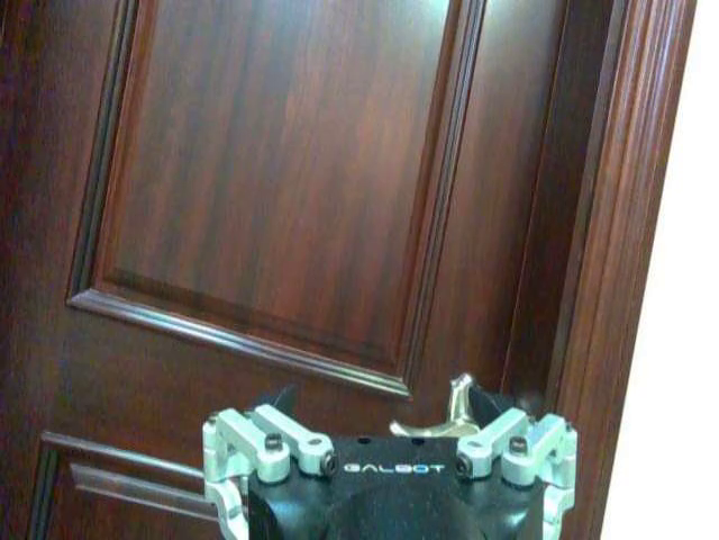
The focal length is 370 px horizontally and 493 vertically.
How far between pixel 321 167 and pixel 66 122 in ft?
0.977

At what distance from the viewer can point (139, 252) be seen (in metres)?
0.435

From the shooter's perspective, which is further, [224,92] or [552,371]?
[224,92]

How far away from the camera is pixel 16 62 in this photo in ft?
1.360

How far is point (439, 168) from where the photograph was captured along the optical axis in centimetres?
46.8

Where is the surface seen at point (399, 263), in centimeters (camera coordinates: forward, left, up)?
(46.4, -4.2, 1.0)

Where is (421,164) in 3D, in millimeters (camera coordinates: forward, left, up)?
(466, -71, 104)

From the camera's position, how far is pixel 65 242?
424 mm

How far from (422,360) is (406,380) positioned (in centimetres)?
2.9

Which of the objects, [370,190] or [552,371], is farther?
[370,190]

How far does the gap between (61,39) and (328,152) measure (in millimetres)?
321

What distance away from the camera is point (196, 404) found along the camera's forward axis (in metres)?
0.439

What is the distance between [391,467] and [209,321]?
1.230 feet

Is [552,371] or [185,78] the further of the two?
[185,78]

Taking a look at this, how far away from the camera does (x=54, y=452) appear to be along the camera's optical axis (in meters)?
0.423

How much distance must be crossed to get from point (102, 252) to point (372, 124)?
0.345m

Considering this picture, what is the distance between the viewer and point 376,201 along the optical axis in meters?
0.461

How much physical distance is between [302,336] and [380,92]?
0.250 metres

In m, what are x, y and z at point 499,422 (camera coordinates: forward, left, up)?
(0.143, -0.052, -0.044)

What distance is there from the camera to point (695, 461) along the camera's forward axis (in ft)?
1.299

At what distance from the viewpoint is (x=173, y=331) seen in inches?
17.09
